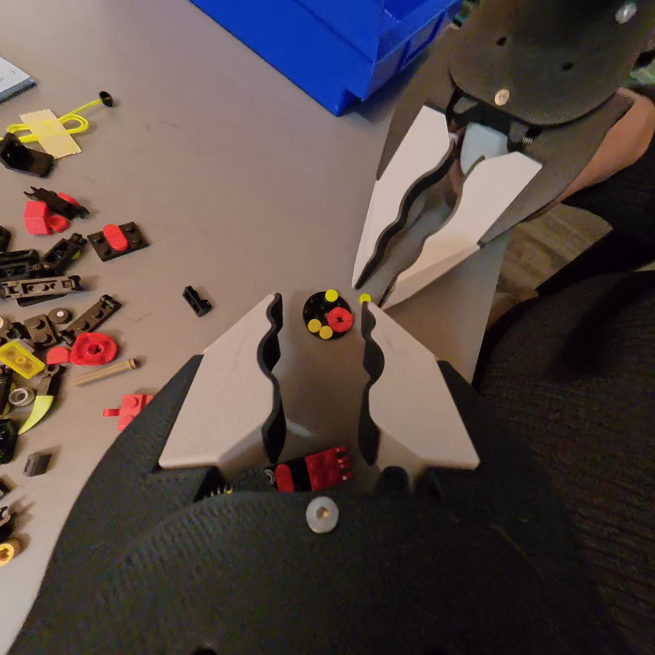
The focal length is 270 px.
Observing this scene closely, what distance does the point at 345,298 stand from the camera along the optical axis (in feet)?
0.610

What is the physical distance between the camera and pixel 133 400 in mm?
128

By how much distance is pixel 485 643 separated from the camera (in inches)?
1.47

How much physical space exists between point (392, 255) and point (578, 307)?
14.8 cm

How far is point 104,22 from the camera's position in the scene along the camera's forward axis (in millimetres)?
197

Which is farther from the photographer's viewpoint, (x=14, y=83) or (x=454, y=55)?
(x=14, y=83)

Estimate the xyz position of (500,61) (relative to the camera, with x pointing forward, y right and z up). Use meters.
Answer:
(0.124, 0.078, 0.120)

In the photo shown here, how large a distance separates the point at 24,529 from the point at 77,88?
0.247m

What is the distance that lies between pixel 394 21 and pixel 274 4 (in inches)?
7.38

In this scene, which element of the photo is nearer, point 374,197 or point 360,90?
point 374,197

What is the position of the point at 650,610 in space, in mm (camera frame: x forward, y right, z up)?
(105, 123, -108)

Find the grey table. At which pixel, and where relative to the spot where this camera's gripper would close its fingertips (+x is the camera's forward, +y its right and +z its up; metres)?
[230,177], offset (0.036, -0.067, 0.089)

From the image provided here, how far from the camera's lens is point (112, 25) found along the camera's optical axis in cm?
19.8

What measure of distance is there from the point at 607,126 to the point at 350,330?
14.7cm

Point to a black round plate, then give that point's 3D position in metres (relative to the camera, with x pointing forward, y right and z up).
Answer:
(319, 312), at (0.173, -0.005, 0.010)

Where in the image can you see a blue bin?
(337,46)

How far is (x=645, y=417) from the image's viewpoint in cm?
13.5

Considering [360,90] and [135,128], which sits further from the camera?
[360,90]

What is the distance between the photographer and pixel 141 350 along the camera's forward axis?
5.61 inches

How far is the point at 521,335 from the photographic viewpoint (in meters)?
0.197
